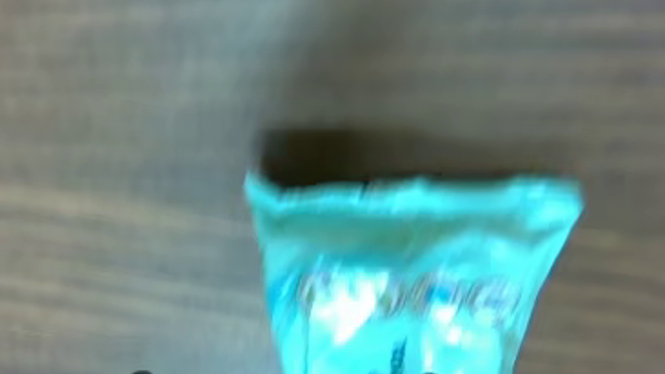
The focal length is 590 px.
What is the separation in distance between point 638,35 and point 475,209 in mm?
59

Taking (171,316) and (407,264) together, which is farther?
(171,316)

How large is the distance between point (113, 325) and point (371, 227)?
0.10 metres

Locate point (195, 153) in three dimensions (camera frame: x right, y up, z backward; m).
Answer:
(-0.040, 0.010, -0.168)

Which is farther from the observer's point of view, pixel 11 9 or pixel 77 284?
pixel 77 284

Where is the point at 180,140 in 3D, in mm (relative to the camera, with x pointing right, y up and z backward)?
(-44, 13, -167)

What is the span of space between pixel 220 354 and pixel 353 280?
7.3 cm

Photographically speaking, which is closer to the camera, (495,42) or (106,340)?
(495,42)

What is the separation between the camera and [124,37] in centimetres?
15.7

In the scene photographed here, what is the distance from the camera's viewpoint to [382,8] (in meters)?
0.15

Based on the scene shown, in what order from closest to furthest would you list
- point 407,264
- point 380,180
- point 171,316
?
point 407,264, point 380,180, point 171,316

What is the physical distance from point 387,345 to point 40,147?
0.12m

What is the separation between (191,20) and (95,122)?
42 millimetres

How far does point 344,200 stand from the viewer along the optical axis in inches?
6.16

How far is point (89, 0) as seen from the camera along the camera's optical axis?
15.3cm

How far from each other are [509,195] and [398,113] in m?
0.04

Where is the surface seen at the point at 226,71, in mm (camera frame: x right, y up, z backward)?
(-29, 32, -160)

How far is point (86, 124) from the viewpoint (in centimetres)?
16.6

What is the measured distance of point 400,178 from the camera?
0.17 m

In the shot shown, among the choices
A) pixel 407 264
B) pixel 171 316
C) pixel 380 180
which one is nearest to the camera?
pixel 407 264

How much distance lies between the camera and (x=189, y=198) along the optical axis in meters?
0.17

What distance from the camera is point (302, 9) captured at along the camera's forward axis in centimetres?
15.3

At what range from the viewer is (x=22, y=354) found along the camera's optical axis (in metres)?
0.20
